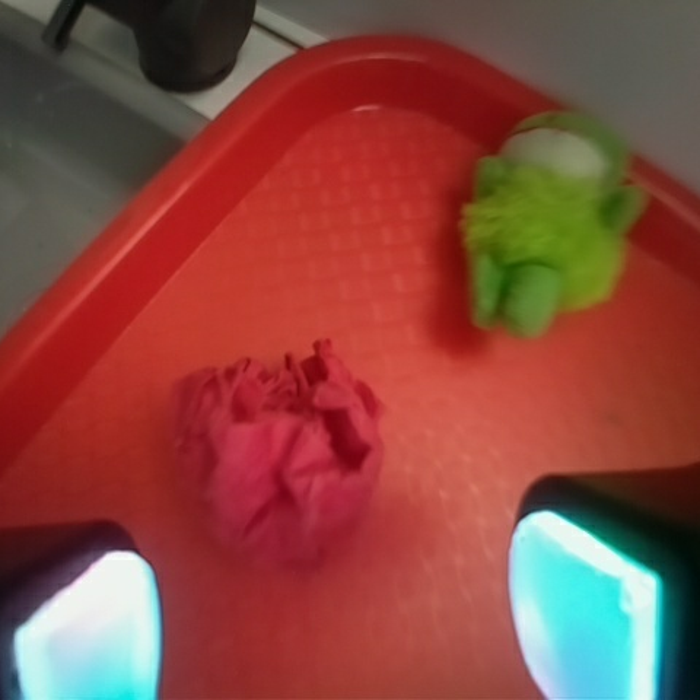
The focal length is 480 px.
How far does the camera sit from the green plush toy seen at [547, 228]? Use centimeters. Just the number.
11.8
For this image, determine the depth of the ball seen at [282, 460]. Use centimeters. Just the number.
8.7
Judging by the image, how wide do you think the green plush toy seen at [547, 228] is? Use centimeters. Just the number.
4.2
